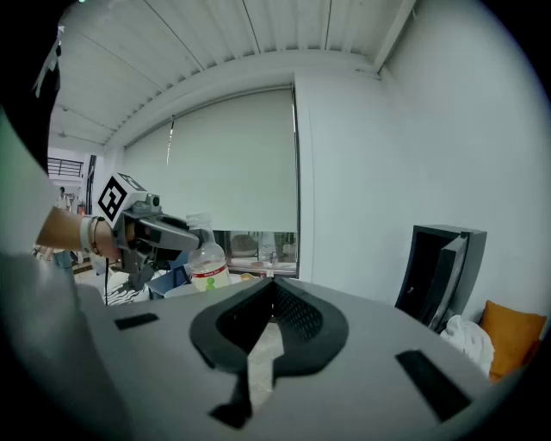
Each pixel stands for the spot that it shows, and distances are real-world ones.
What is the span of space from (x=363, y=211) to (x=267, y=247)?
1.022 metres

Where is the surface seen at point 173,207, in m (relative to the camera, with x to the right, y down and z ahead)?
(-1.276, -0.127, 1.375)

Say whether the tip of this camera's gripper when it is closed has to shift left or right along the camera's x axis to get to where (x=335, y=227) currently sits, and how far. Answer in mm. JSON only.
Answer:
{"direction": "right", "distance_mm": 473}

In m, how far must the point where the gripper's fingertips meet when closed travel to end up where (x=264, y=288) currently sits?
0.013

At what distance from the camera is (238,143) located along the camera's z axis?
1218 millimetres

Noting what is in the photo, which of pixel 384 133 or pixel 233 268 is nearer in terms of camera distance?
pixel 384 133

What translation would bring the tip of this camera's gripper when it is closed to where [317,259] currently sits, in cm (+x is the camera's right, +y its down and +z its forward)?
(34.1, 28.9, 89.1)

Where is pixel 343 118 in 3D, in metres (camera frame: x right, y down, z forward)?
(0.602, -0.876, 0.910)

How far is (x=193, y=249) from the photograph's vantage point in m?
0.171

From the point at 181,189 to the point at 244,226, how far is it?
3.056 feet

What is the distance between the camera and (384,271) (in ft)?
2.952

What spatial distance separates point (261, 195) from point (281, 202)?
0.200m

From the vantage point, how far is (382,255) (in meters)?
0.902

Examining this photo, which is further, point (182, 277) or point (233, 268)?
point (233, 268)

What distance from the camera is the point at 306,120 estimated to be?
37.72 inches

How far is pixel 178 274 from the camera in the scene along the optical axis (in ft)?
3.316

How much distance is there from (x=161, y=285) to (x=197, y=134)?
165.0 cm

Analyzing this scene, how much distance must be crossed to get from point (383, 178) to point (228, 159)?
4.786ft

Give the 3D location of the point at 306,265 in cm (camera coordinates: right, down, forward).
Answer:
(24.4, 39.2, 100.3)

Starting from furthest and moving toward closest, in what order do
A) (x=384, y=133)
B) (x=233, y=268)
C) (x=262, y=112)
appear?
(x=233, y=268) > (x=262, y=112) > (x=384, y=133)

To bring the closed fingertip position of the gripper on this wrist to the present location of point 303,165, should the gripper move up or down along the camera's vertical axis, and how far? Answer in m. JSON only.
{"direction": "up", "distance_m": 0.463}

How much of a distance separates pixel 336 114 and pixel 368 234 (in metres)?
1.073

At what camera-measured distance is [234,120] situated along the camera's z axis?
1210 mm

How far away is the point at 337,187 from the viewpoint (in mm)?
953

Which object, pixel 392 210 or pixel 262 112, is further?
pixel 262 112

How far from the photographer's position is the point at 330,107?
3.027ft

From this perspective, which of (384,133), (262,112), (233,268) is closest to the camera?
(384,133)
